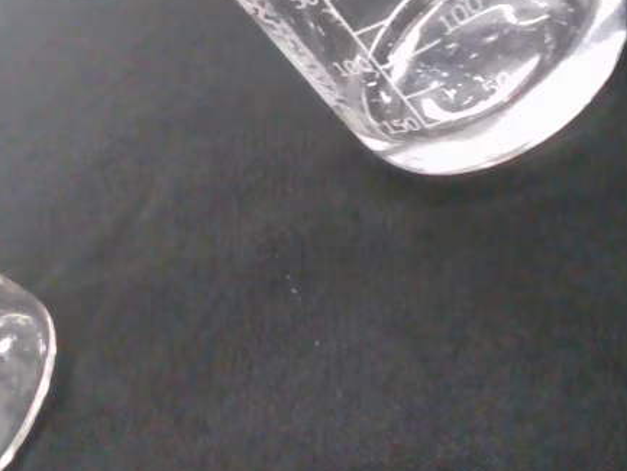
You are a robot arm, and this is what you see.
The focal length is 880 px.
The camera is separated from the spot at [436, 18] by 5.9 inches.
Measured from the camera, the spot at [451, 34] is 6.0 inches away.
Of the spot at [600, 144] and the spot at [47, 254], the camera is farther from the spot at [47, 254].
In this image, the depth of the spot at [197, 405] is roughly 7.4 inches.
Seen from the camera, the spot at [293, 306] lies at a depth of 7.3 inches.
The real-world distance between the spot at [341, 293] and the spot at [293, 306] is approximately 0.5 inches.
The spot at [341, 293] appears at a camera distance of 7.1 inches.
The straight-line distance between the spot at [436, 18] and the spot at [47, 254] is 6.0 inches.
